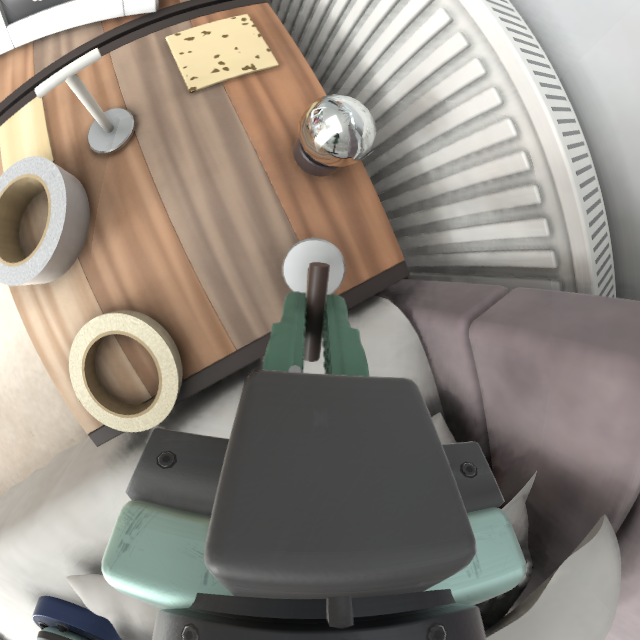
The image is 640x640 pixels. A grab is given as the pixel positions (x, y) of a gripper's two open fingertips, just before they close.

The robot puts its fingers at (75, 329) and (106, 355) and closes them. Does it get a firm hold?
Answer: Yes

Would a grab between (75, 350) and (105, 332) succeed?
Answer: No

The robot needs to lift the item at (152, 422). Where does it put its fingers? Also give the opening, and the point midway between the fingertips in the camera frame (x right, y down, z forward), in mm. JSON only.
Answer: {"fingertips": [[84, 315], [110, 349]], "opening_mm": 43, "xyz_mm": [-208, 12, 222]}

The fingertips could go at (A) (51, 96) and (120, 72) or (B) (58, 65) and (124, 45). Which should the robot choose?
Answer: A

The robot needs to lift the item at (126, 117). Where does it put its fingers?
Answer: [[44, 123], [119, 60]]

